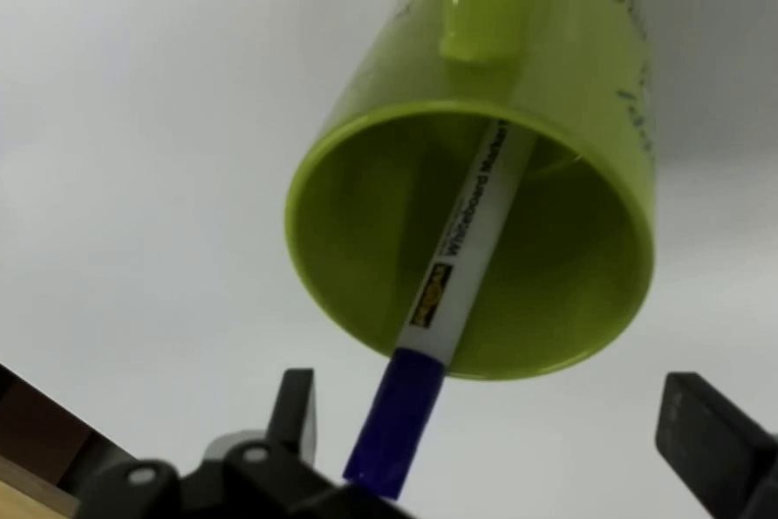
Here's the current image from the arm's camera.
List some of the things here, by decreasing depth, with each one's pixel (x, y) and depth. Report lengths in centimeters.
green mug: [370, 202], 19.6 cm
white cylindrical object: [449, 288], 17.2 cm
whiteboard marker: [380, 460], 16.0 cm

